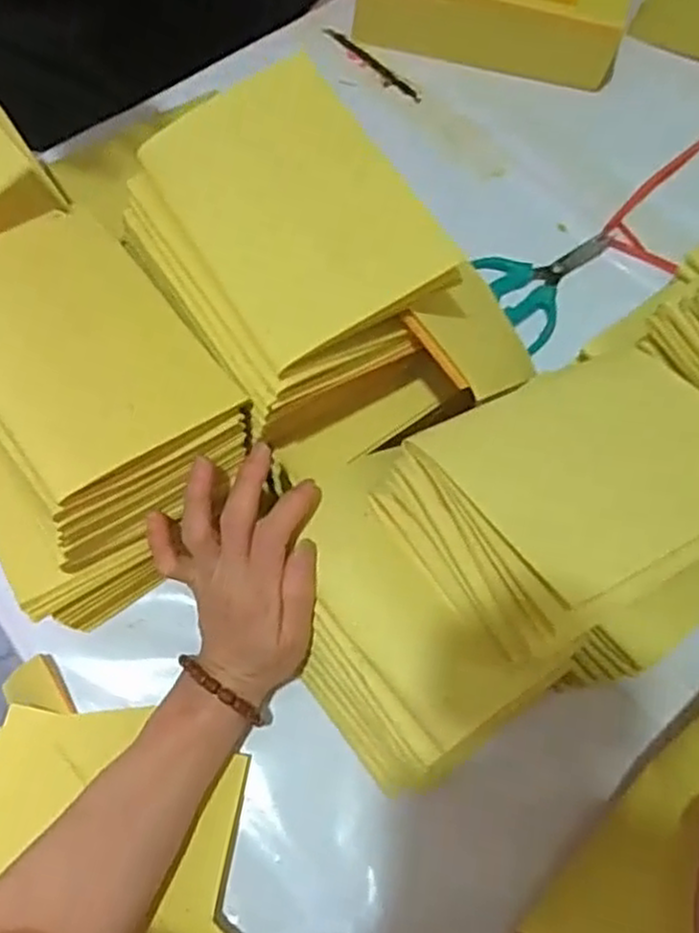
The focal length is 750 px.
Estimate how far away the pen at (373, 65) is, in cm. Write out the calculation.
Edges: (324, 29), (419, 102)
Physical span across the view ≈ 11.1 cm
Span in the image = √((419 − 324)² + (102 − 29)²) = 120 px
Distance = focal length × physical span / span in the image = 750 × 11.1 / 120 = 69.4 cm
